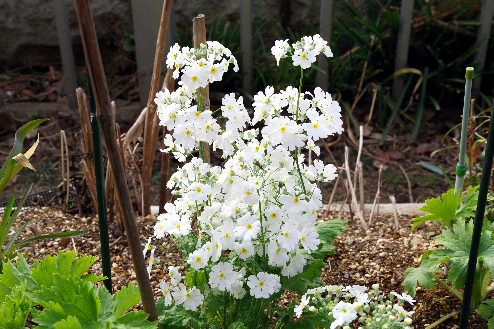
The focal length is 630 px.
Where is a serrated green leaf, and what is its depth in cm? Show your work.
Location: (70, 298)
Edge pixels: (25, 293), (100, 307)
Size in pixels = sqrt((100 - 25)^2 + (307 - 293)^2) = 76 px
Actual size ≈ 9.1 cm
Distance = focal length * actual size / size in pixels = 630 * 9.1 / 76 = 75.4 cm
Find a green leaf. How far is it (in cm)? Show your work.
Location: (47, 237)
Edge pixels: (5, 248), (87, 231)
Size in pixels = sqrt((87 - 5)^2 + (248 - 231)^2) = 84 px
Actual size ≈ 13.2 cm
Distance = focal length * actual size / size in pixels = 630 * 13.2 / 84 = 99.0 cm
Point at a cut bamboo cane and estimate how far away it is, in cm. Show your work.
Location: (205, 92)
Edge pixels: (198, 15), (207, 162)
Size in pixels = sqrt((207 - 198)^2 + (162 - 15)^2) = 147 px
Actual size ≈ 21.3 cm
Distance = focal length * actual size / size in pixels = 630 * 21.3 / 147 = 91.3 cm
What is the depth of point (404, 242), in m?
1.175
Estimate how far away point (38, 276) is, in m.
0.831
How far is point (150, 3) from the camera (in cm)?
159.3
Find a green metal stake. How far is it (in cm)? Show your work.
Location: (100, 190)
Edge pixels: (86, 67), (109, 291)
Size in pixels = sqrt((109 - 86)^2 + (291 - 67)^2) = 225 px
Actual size ≈ 30.0 cm
Distance = focal length * actual size / size in pixels = 630 * 30.0 / 225 = 84.0 cm
